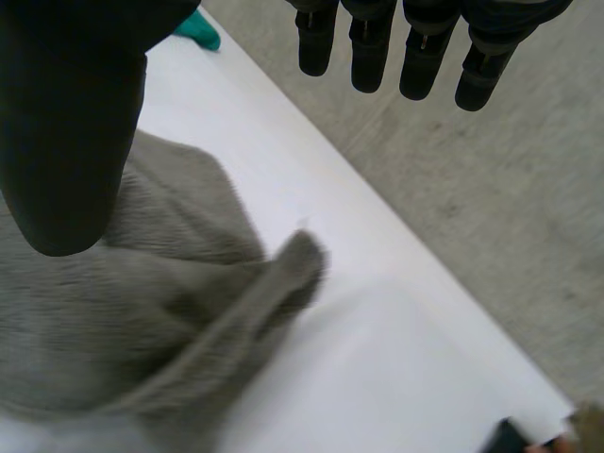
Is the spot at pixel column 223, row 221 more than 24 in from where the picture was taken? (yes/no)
no
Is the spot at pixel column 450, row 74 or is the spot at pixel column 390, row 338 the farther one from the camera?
the spot at pixel column 450, row 74
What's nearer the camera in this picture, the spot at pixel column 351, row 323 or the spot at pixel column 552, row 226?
the spot at pixel column 351, row 323
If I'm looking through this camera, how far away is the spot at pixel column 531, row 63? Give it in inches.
about 20.4 in
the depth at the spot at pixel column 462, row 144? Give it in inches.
about 22.9 in
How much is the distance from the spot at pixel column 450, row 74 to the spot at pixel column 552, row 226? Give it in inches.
about 10.8 in
